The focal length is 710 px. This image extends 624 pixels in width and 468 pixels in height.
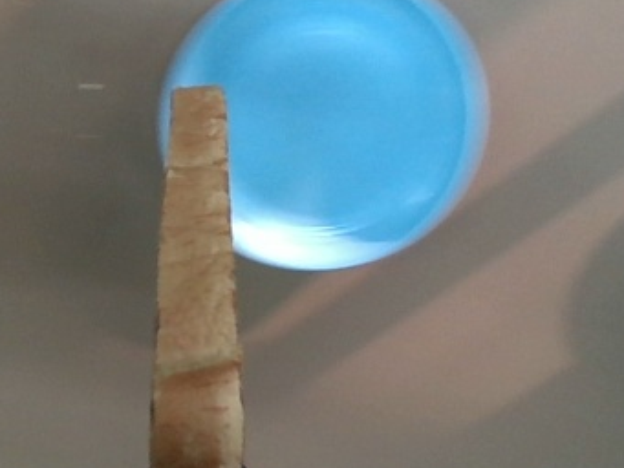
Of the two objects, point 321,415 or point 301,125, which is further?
point 321,415

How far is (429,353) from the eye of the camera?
1.877 ft

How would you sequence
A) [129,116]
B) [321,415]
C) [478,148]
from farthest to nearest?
[321,415] > [478,148] > [129,116]

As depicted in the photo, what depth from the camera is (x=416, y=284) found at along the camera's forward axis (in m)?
0.543

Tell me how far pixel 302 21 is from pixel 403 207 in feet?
0.477

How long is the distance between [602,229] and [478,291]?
0.327 ft

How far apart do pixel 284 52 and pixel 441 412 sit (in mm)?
326

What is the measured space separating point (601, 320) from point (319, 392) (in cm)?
22.8

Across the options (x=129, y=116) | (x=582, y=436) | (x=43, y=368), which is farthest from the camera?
(x=582, y=436)

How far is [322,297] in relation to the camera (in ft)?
1.764

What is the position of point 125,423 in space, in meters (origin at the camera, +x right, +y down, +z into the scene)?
(-0.152, 0.154, 0.565)

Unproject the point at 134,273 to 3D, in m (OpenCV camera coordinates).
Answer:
(-0.130, 0.029, 0.509)

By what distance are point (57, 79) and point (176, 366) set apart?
14.17 inches

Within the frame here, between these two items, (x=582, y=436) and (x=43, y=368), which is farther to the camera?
(x=582, y=436)

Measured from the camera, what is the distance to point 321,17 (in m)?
0.443

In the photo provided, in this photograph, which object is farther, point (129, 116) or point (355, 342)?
point (355, 342)

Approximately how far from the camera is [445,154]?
485 millimetres

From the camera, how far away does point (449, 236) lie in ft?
1.737

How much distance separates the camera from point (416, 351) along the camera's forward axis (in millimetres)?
570

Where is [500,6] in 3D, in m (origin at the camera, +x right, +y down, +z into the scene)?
(0.118, -0.144, 0.462)

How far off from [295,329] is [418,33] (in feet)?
0.769

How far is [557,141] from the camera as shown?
508 millimetres

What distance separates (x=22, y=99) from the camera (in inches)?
17.55
